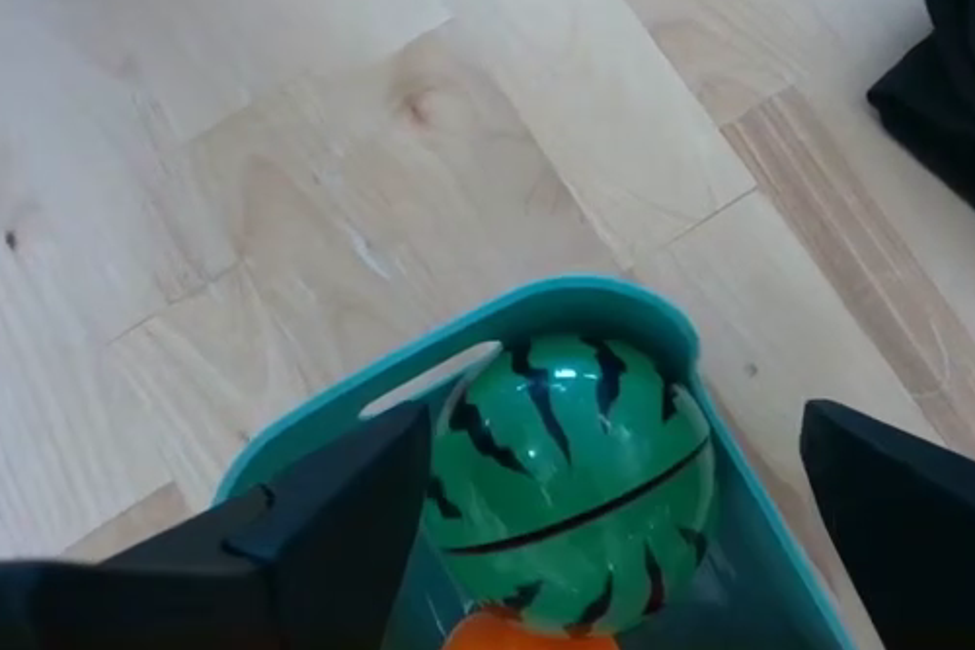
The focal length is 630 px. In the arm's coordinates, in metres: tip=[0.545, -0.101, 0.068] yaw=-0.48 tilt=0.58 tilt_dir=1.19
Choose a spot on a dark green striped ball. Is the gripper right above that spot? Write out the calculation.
Dark green striped ball: at (570, 479)
Where the gripper would land: (623, 435)
Error right in the image ≈ -0.010 m
Error up in the image ≈ -0.007 m
Image right, in the arm's axes = (cos(yaw), sin(yaw)) = (cos(-0.48), sin(-0.48)) = (0.887, -0.462)
Image up, in the arm's axes = (-sin(yaw), cos(yaw)) = (0.462, 0.887)
Move = error right × image right + error up × image up = -0.010 × (0.887, -0.462) + (-0.007) × (0.462, 0.887) = (-0.012, -0.002) m
Goal = tip + move = (0.545, -0.101) + (-0.012, -0.002) = (0.533, -0.103) m
Distance to move = √((-0.012)² + (-0.002)²) = 0.012 m
Lined up (within 0.02 m)? 0.012 < 0.02, so yes
